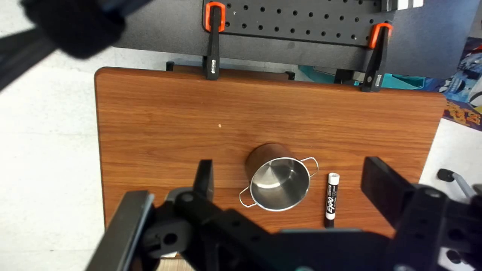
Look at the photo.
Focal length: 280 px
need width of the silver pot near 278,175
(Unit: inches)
4.2in
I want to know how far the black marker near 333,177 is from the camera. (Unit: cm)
51.2cm
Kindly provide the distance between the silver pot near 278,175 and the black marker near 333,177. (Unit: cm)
10.3cm
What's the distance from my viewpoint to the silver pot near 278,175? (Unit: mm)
504mm
